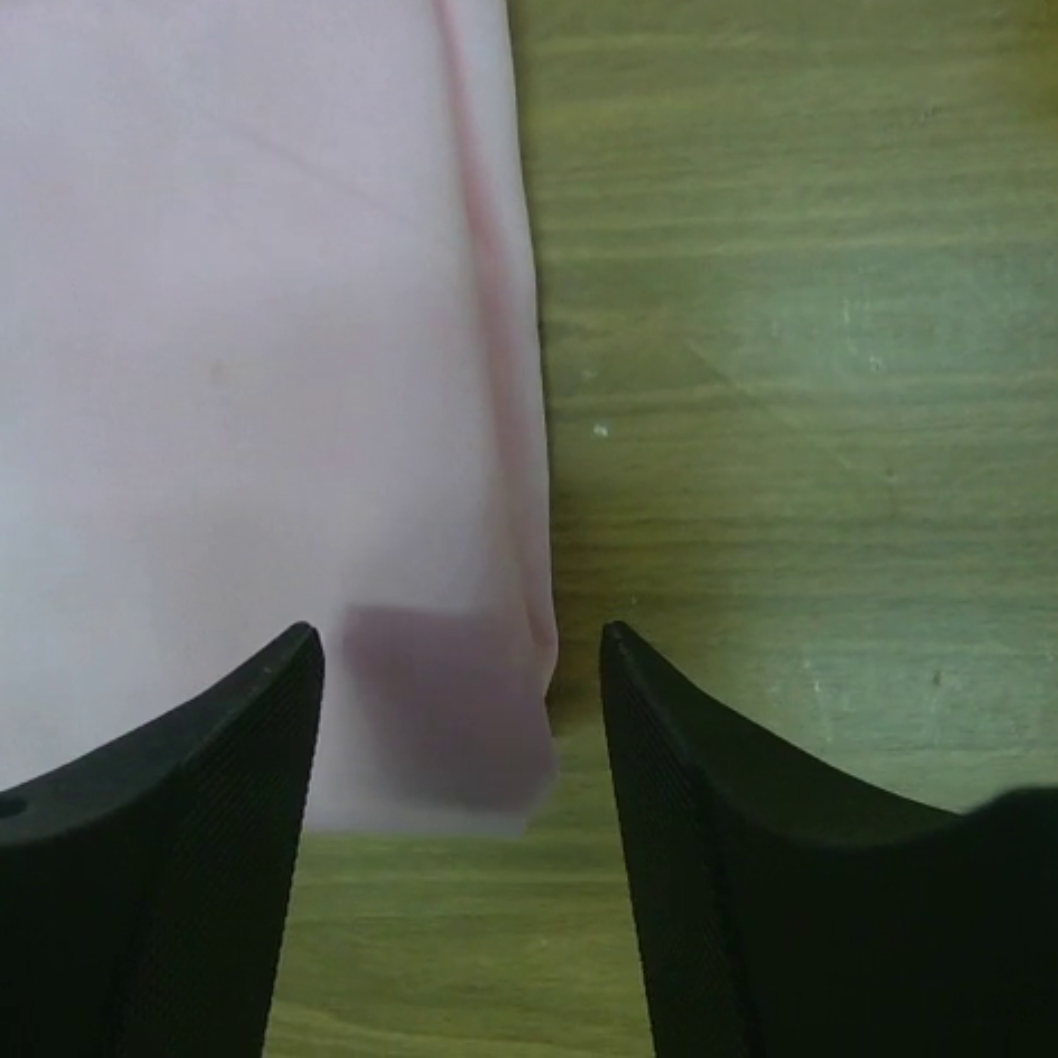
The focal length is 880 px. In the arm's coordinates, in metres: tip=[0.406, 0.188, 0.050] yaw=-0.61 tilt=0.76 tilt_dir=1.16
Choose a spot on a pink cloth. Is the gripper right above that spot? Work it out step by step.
Pink cloth: at (131, 364)
Where the gripper would land: (483, 612)
Error right in the picture ≈ -0.076 m
Error up in the picture ≈ 0.049 m
Picture right, in the arm's axes = (cos(yaw), sin(yaw)) = (cos(-0.61), sin(-0.61)) = (0.820, -0.573)
Picture up, in the arm's axes = (-sin(yaw), cos(yaw)) = (0.573, 0.820)
Move = error right * picture right + error up * picture up = -0.076 * (0.820, -0.573) + 0.049 * (0.573, 0.820) = (-0.034, 0.084) m
Target = tip + move = (0.406, 0.188) + (-0.034, 0.084) = (0.372, 0.272) m
Distance to move = sqrt((-0.034)^2 + 0.084^2) = 0.091 m
Lined up (within 0.02 m)? 0.091 >= 0.02, so no
